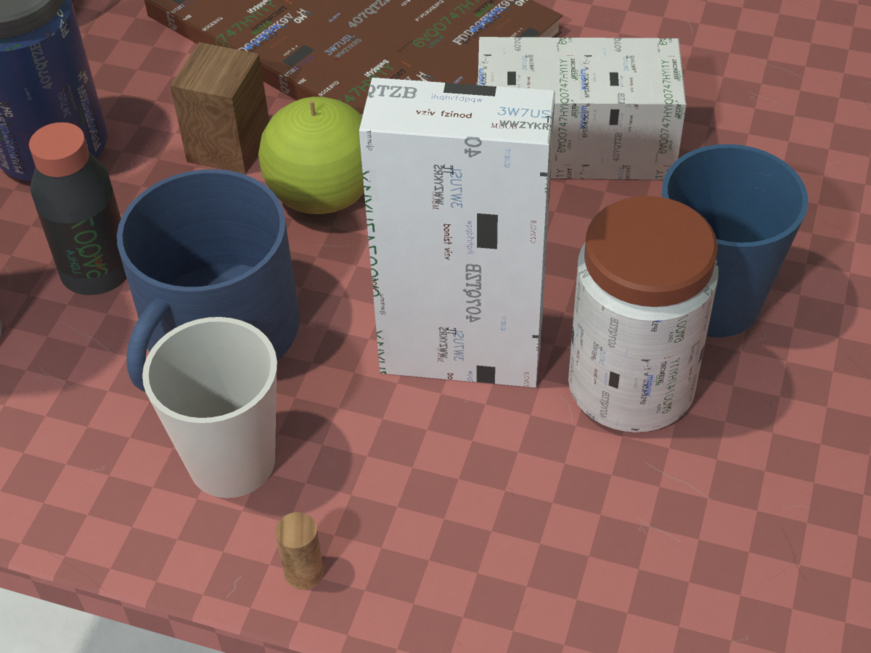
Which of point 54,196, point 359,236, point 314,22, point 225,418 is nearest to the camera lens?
point 225,418

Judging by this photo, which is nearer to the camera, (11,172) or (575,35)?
(11,172)

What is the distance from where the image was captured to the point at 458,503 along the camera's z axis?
2.431 feet

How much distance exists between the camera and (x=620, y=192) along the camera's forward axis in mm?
885

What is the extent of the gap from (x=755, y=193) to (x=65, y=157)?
38.4cm

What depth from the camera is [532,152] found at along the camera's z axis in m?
0.650

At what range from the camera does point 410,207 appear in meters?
0.689

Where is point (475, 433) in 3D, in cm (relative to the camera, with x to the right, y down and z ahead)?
(2.2, 5.9, 77.0)

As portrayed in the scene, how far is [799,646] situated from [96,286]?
1.461ft

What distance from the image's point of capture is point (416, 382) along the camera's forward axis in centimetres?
79.3

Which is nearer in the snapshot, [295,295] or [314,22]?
[295,295]

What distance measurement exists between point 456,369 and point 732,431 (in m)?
0.155

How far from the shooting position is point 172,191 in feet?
2.599

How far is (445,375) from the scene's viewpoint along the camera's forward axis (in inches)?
31.11

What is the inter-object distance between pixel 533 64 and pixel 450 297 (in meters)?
0.202

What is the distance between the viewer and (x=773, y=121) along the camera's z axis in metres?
0.923

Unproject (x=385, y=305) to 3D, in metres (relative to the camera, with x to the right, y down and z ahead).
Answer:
(-0.027, -0.011, 0.750)
